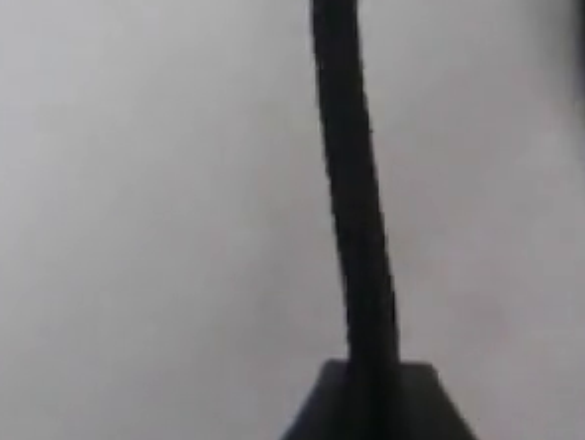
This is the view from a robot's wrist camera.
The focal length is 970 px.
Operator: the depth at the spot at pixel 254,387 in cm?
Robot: 22.9cm
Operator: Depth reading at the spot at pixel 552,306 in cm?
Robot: 23.8cm
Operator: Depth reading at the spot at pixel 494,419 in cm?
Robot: 24.0cm
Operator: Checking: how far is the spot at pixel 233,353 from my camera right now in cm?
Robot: 22.7cm
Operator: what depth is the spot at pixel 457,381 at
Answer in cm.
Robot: 23.7cm
